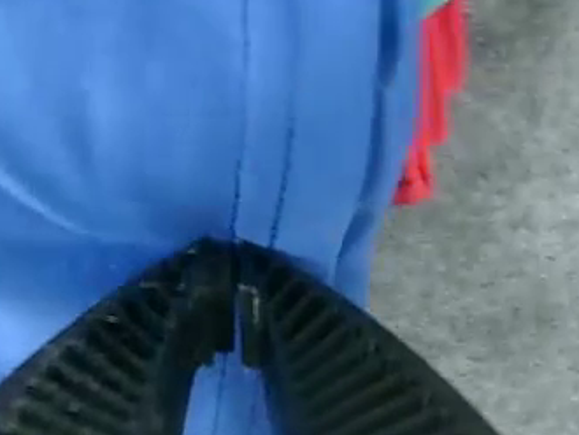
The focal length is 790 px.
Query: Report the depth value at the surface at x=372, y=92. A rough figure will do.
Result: 13 cm.
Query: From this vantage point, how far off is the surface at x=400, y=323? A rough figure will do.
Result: 20 cm.
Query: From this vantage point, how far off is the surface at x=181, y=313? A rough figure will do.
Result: 11 cm.
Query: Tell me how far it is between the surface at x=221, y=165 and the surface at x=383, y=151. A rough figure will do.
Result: 3 cm.
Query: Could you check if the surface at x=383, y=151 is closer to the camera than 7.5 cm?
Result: No.
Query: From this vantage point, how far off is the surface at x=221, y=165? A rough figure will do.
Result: 14 cm.
